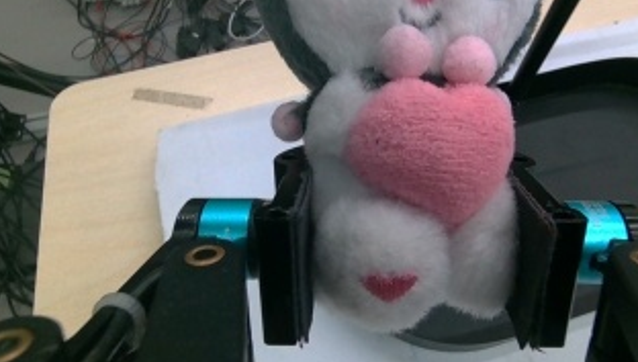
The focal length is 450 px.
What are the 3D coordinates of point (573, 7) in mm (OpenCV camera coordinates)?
(131, -89, 213)

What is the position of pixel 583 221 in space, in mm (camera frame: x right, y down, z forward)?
(43, 7, 68)

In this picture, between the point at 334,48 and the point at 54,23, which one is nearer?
the point at 334,48

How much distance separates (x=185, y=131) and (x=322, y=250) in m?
0.279

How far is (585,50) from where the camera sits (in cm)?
34.3

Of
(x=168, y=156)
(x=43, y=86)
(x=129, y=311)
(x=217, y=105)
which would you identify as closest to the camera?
(x=129, y=311)

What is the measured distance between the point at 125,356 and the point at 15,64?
45.50 inches

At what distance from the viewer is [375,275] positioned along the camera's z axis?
0.076m

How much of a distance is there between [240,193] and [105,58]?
117.4 cm

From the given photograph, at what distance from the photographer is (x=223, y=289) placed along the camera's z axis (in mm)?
64

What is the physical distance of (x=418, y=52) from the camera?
0.066 m

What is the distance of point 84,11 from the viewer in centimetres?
136.8

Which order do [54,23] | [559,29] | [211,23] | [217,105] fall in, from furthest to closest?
1. [54,23]
2. [211,23]
3. [217,105]
4. [559,29]

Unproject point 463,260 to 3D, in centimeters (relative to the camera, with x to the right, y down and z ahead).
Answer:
(2.6, 1.4, 7.8)

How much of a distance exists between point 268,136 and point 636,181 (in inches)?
10.25

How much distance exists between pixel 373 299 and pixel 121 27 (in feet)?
4.777

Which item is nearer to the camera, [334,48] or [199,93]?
[334,48]

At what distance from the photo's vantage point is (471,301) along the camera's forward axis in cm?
8.0

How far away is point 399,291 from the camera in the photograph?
0.076 meters

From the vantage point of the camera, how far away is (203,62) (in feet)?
1.299

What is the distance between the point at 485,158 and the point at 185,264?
0.160 ft

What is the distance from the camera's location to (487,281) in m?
0.078

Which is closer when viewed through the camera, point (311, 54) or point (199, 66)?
point (311, 54)
